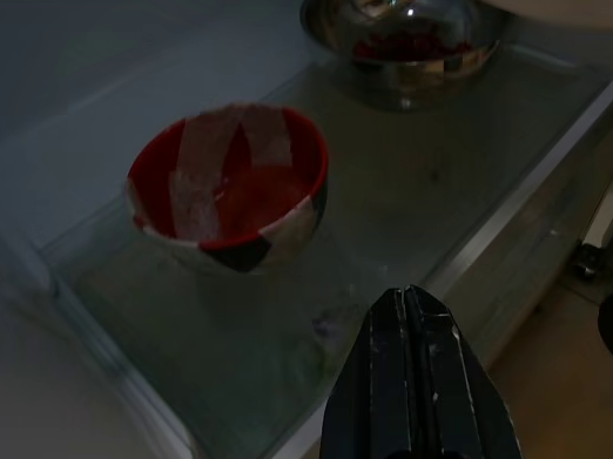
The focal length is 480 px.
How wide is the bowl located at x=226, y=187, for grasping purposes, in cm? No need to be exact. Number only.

11

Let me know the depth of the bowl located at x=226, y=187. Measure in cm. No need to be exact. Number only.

31

